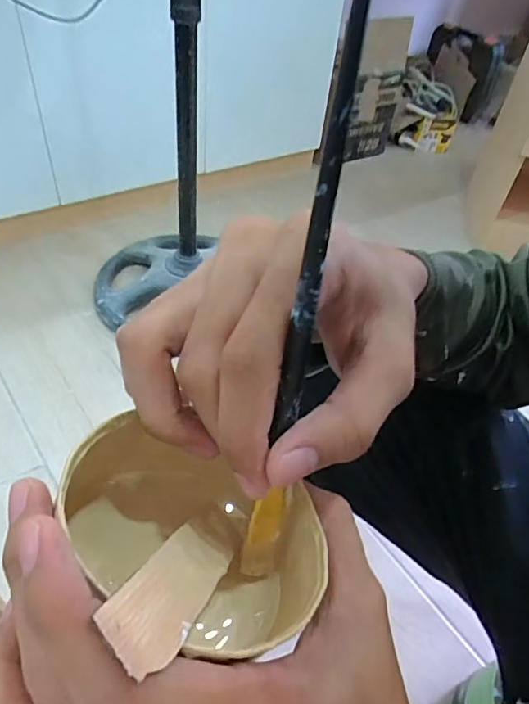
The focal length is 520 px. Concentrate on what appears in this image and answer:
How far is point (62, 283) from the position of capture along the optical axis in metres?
1.182

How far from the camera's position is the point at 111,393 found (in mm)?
977

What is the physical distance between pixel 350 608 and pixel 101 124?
1154mm

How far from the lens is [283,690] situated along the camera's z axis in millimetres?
122

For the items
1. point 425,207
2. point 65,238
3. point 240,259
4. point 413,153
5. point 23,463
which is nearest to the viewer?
point 240,259

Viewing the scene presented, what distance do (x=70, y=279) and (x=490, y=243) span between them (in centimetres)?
106.8

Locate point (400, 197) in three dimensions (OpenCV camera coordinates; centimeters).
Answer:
(40.1, -44.8, 159.3)

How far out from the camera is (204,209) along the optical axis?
134.0cm

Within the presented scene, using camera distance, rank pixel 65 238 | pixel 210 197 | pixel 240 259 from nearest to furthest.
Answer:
pixel 240 259
pixel 65 238
pixel 210 197

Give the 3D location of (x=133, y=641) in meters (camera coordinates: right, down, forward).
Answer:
(-0.028, 0.062, 0.105)

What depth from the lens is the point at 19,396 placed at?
0.920 metres

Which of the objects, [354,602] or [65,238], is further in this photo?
[65,238]

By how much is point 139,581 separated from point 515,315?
1.061ft

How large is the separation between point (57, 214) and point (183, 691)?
128.0cm

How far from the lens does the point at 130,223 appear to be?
51.72 inches

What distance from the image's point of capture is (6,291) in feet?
3.713

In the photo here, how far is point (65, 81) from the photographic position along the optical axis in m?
1.014

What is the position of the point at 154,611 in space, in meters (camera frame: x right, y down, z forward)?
(-0.027, 0.063, 0.118)

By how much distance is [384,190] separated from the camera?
1603 millimetres

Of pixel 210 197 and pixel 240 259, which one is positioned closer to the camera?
pixel 240 259

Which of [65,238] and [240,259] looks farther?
[65,238]

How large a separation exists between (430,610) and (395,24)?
146.5 cm

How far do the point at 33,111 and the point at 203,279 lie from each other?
3.580 feet
